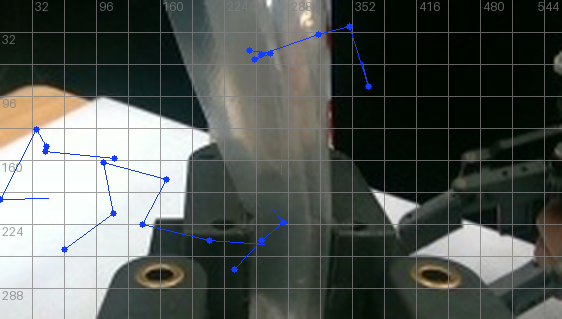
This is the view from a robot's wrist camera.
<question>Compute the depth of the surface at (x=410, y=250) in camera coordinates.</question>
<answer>0.324 m.</answer>
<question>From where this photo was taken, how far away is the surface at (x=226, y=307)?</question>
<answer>0.085 m.</answer>
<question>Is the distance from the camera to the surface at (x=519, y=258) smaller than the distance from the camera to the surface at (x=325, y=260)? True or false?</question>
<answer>False.</answer>
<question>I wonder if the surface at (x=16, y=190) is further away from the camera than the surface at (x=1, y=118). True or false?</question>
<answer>False.</answer>
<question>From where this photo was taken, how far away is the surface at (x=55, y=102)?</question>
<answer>0.574 m.</answer>
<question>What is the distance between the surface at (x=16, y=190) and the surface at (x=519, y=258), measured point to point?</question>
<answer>0.397 m.</answer>
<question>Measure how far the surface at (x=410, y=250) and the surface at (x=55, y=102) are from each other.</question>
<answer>0.412 m.</answer>
